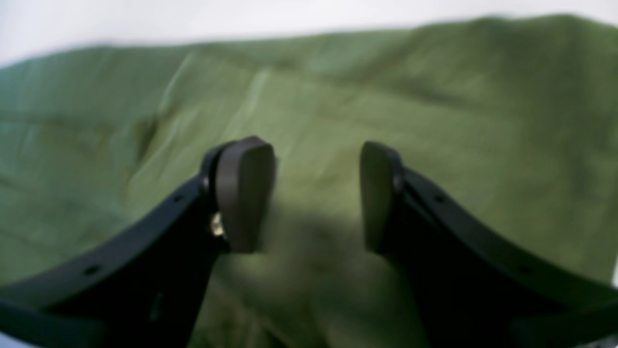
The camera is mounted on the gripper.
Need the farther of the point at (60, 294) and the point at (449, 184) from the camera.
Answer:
The point at (449, 184).
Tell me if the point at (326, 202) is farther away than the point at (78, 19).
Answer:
No.
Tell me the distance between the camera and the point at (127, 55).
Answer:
7.2 in.
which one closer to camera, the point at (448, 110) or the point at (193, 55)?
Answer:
The point at (448, 110).
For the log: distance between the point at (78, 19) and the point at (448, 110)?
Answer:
10.7 in.
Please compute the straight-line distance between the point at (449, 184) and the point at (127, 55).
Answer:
8.6 in.
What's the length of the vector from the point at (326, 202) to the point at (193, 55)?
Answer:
5.2 in.
